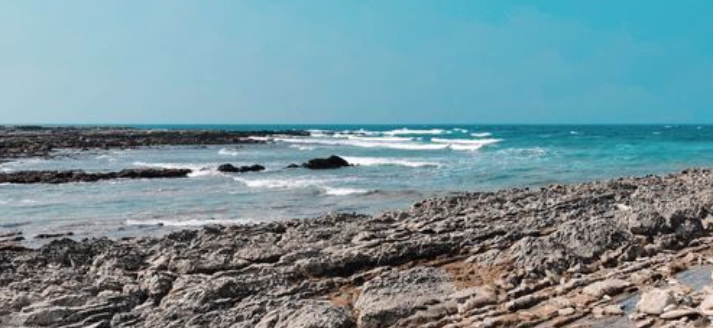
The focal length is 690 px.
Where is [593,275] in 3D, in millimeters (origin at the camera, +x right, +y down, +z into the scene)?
(2964, 1392, 8684)

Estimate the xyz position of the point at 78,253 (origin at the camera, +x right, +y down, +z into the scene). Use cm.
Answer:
(-470, 152, 1175)

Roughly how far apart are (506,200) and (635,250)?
7492 mm

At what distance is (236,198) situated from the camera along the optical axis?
2398cm

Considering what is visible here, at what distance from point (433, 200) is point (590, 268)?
955 cm

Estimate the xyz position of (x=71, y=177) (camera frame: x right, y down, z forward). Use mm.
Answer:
(-13266, 607, 32330)

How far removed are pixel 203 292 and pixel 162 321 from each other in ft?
2.67

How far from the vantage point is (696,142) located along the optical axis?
68658mm

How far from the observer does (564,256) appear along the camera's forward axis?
9.33m

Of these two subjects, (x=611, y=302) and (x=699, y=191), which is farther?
(x=699, y=191)

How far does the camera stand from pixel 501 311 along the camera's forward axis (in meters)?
7.59

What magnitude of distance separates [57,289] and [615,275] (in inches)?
285

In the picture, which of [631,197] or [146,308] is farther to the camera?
[631,197]

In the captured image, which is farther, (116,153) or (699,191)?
(116,153)

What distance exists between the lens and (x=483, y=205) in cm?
1586

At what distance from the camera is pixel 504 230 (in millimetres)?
11519

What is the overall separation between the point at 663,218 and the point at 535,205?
4076mm

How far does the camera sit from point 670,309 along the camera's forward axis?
681 cm

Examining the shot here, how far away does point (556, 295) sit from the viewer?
26.4 ft

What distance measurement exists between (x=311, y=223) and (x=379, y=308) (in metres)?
6.66

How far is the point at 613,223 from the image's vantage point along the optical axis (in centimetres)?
1044

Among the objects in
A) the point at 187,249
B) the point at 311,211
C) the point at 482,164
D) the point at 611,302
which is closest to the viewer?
the point at 611,302

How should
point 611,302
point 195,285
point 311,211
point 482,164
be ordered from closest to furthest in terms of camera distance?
point 611,302, point 195,285, point 311,211, point 482,164
